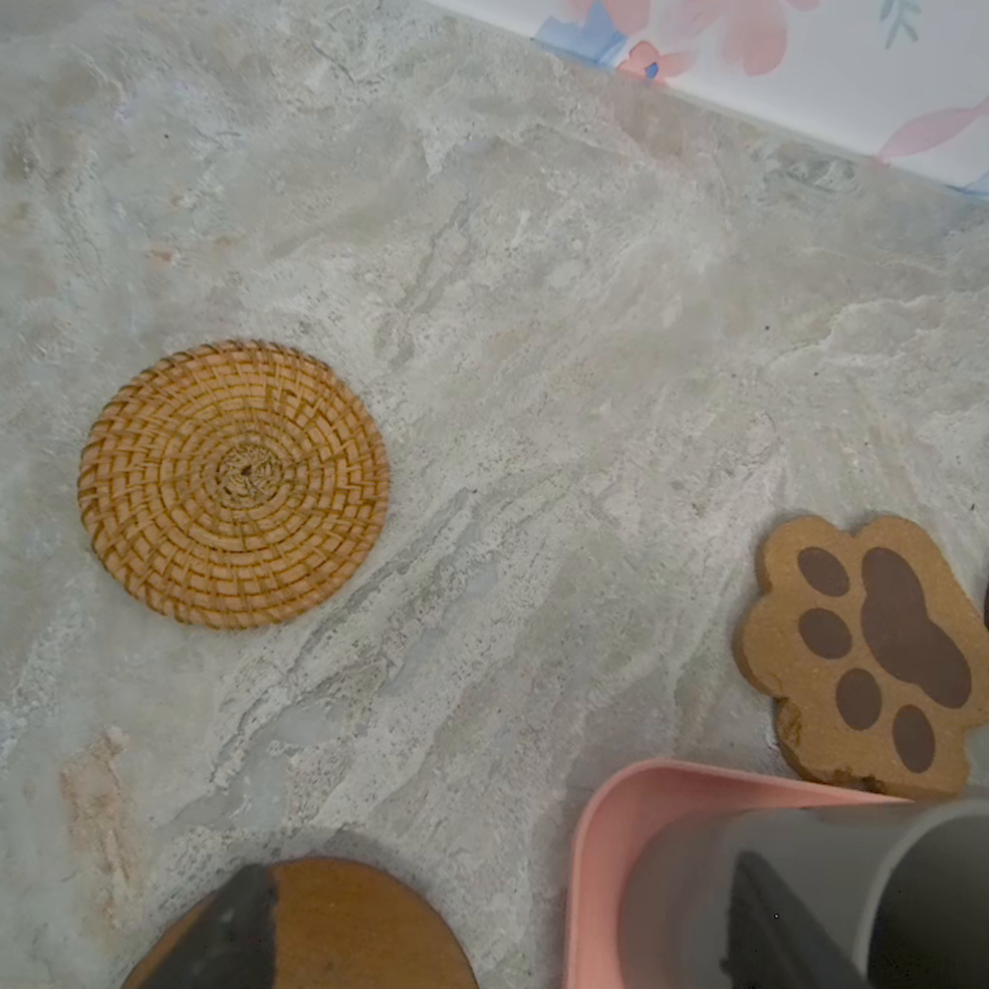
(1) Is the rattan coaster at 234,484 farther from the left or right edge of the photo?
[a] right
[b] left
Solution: a
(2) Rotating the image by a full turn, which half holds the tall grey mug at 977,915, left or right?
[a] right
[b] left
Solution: a
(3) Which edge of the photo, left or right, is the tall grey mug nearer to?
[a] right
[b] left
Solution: a
